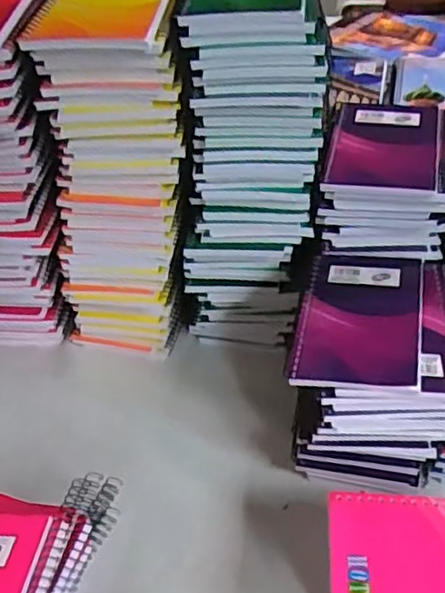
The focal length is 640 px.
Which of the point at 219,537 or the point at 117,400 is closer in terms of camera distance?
the point at 219,537

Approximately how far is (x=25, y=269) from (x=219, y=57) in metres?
0.225

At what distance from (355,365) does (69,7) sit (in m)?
0.306

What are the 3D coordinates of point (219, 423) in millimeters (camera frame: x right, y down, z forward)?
(-3, 104, 518)

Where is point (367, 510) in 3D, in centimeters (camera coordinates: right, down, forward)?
(8.6, 12.7, 37.5)

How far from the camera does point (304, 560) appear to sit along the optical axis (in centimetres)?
42.0

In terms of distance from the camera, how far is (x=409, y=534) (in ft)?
1.190

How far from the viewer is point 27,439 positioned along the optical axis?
50.7 cm

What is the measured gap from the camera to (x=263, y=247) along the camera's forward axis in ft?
1.706

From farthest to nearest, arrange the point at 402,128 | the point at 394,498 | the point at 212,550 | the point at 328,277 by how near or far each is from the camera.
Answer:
1. the point at 402,128
2. the point at 328,277
3. the point at 212,550
4. the point at 394,498

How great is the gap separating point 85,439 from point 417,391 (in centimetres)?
26.2

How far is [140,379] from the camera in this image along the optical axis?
21.67 inches

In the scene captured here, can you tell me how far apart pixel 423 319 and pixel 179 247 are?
0.200 m

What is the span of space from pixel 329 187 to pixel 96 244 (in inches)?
7.47

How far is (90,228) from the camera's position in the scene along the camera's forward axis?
50.9 cm

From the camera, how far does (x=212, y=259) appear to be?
0.536 m

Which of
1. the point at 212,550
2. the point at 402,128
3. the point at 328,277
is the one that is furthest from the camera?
the point at 402,128

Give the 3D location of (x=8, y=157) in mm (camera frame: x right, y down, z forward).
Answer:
(-155, -100, 462)

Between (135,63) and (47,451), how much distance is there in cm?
29.6

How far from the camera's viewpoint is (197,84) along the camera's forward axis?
0.426 metres

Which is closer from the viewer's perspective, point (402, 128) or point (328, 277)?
point (328, 277)

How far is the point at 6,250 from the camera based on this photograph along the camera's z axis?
19.93 inches

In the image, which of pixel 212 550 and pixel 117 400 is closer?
pixel 212 550
